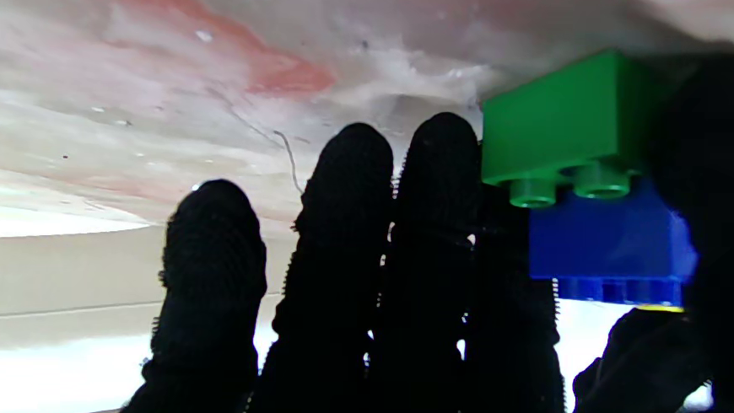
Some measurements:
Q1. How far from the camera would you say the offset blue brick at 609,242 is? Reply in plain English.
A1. 9.0 centimeters from the camera.

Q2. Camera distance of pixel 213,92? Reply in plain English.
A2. About 11.6 centimeters from the camera.

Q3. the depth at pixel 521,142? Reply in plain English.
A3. It's roughly 9.1 centimeters from the lens.

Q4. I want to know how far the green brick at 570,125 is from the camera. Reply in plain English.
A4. Its depth is about 8.2 centimeters.

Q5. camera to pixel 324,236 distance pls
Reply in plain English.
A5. I'd estimate 9.8 centimeters.

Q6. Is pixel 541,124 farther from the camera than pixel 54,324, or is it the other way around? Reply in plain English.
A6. The farther one is pixel 54,324.

